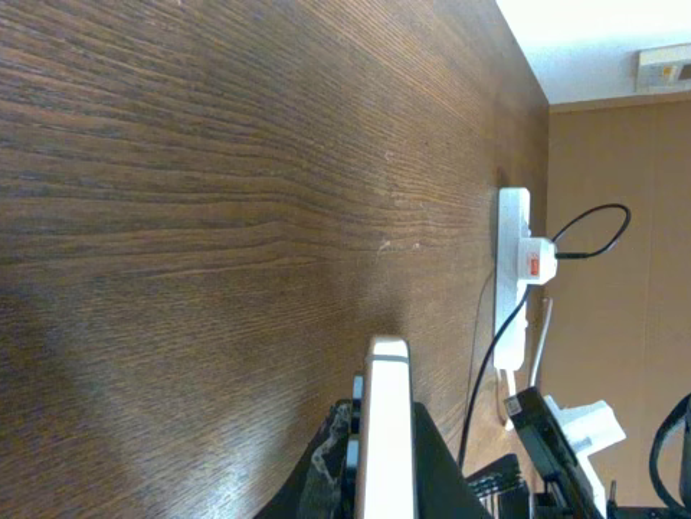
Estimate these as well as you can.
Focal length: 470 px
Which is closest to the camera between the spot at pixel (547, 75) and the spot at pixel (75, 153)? spot at pixel (75, 153)
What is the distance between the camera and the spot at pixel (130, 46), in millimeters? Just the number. 135
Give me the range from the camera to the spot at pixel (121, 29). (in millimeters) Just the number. 133
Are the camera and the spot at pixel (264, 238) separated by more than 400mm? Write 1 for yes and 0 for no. 0
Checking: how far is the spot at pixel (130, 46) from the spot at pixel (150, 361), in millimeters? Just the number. 90
